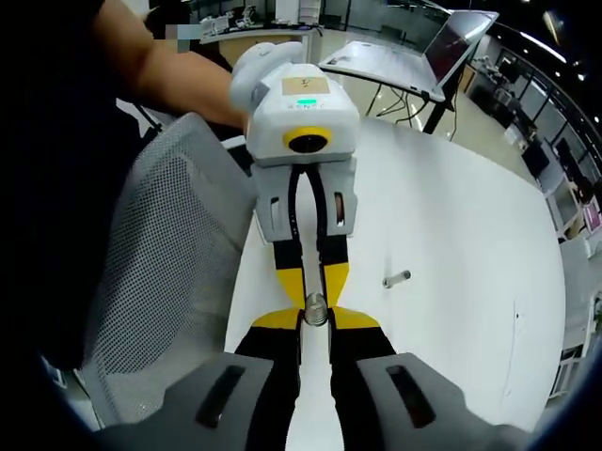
Compute the depth of point (260, 202) in camera coordinates. Report lengths in cm.
=> 14.6
Which is nearer in depth, point (403, 338) or point (350, 67)?
=> point (403, 338)
how far between point (224, 272) and point (377, 194)
Report lengths in cm.
=> 28.6
Point (191, 351) further away than point (224, 272)? Yes or no?
=> no
